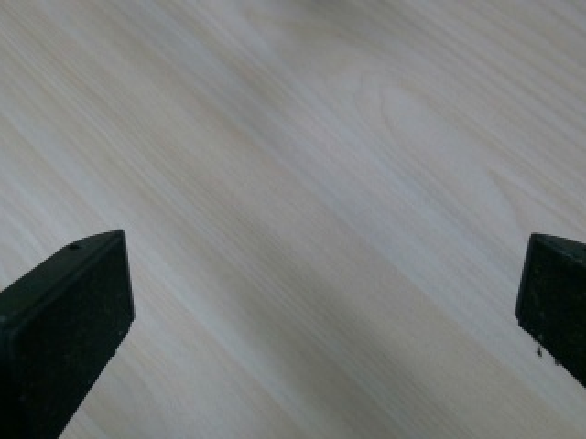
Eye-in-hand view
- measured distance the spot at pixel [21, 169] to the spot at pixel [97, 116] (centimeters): 5
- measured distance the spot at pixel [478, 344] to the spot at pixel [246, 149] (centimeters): 14
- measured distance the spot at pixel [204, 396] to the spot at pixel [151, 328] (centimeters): 4
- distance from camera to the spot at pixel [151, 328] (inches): 7
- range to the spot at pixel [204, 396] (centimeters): 17
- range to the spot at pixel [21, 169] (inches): 8
